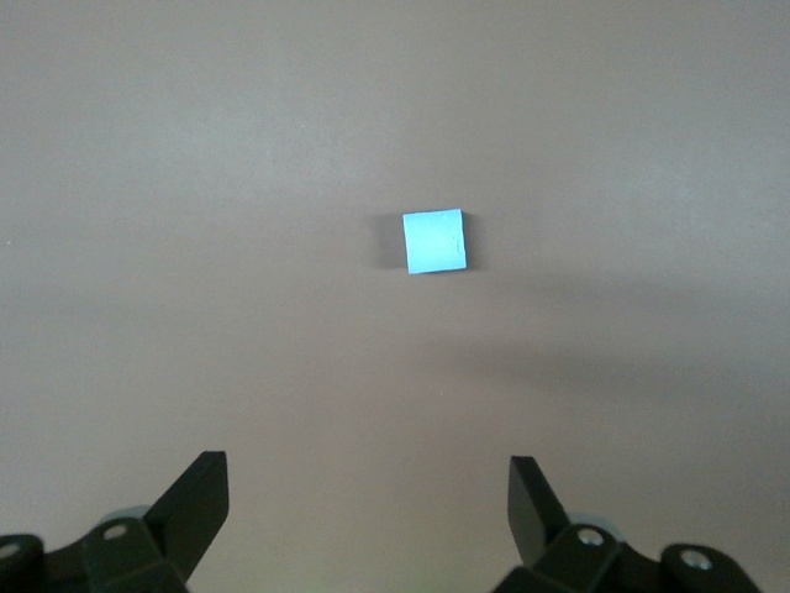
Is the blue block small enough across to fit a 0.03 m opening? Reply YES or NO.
NO

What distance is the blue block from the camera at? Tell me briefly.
That's 0.482 m.

